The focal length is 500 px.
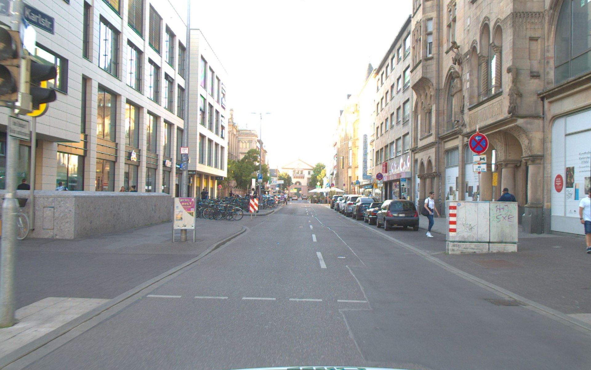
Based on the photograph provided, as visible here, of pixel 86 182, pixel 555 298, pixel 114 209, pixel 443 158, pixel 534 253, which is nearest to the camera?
pixel 555 298

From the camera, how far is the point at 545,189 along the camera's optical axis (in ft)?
63.6

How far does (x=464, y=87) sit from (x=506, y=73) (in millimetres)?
5304

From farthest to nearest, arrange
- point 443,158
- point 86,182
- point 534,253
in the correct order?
1. point 443,158
2. point 86,182
3. point 534,253

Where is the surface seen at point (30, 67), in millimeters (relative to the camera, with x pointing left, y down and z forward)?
(3112, -1260, 5731)

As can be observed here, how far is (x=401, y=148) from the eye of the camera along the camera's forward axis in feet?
156

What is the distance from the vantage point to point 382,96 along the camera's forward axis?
59.7 meters

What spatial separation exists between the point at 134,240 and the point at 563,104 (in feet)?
52.2

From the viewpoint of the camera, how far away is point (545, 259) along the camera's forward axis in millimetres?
12938

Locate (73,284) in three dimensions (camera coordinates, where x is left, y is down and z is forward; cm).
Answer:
(393, 168, 860)

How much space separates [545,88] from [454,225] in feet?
29.4

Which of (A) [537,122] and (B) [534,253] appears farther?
(A) [537,122]

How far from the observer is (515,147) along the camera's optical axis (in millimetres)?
22130

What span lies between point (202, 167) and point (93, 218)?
4400 cm

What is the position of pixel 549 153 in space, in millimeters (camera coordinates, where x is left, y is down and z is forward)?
(-9659, -1039, 19265)

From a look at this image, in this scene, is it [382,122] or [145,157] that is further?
[382,122]

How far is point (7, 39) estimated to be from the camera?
541 cm

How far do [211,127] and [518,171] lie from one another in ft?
162

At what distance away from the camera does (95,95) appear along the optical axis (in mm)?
31789

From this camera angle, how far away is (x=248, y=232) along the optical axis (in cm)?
2166

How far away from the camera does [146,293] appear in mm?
7909

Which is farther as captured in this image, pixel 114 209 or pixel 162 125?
pixel 162 125

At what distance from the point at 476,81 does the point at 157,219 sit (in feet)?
54.8
